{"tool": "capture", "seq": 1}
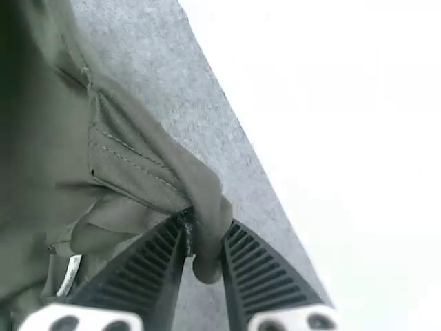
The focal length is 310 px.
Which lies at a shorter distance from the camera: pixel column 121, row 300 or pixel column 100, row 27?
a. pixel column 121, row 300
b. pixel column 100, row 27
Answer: a.
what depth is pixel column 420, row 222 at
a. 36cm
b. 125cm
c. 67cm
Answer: a.
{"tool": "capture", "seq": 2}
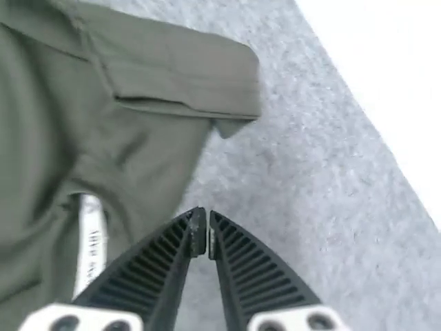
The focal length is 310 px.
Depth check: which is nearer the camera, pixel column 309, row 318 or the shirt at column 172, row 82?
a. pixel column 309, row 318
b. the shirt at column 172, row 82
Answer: a.
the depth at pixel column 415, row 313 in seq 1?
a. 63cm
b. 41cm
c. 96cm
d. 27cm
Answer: b.
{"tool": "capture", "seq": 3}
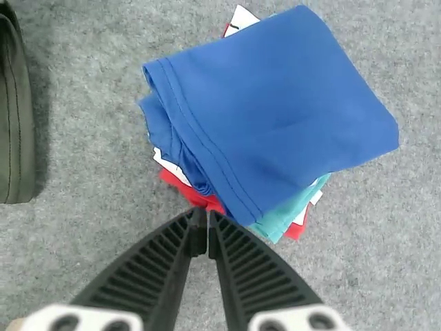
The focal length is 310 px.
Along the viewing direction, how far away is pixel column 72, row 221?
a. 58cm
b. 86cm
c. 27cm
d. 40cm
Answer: c.
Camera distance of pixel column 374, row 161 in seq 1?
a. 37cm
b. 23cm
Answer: a.
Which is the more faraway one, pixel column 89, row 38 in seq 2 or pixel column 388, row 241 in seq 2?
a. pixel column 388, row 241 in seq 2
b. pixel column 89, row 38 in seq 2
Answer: a.
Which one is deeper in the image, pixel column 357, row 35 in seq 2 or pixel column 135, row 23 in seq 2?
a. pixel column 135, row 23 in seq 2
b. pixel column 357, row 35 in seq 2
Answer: b.
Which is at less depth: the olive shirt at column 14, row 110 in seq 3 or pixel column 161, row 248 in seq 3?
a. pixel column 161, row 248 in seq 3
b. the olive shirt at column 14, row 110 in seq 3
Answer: a.
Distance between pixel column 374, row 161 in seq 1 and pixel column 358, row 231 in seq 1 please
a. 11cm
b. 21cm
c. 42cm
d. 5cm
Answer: a.
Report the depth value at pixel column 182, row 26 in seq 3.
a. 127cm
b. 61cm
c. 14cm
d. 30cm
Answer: d.
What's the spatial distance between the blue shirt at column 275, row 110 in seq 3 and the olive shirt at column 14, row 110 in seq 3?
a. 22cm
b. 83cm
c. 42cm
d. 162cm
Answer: a.
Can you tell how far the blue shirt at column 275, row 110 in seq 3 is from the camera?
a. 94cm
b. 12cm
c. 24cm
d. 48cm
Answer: c.
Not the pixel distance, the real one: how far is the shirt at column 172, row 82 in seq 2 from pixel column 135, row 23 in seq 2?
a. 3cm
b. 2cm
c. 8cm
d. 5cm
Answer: a.
